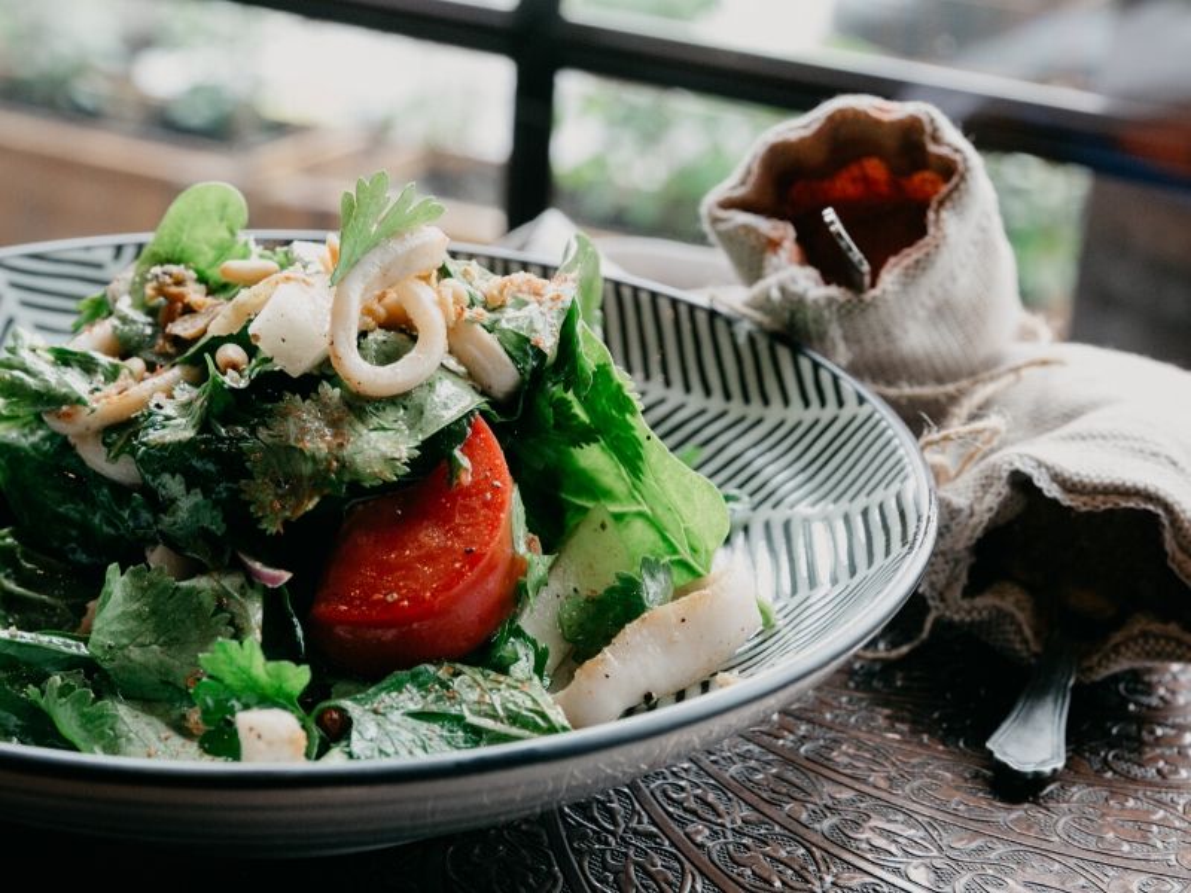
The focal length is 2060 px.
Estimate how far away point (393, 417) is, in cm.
42.0
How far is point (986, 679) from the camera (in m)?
0.486
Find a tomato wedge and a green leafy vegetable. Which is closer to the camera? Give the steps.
Tomato wedge: pixel (422, 567), depth ≈ 41.9 cm
Green leafy vegetable: pixel (608, 457), depth ≈ 46.3 cm
Depths: 41.9 < 46.3
Closer: tomato wedge
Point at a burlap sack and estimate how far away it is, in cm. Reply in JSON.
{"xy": [922, 249], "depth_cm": 52.1}
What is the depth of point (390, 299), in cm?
44.0
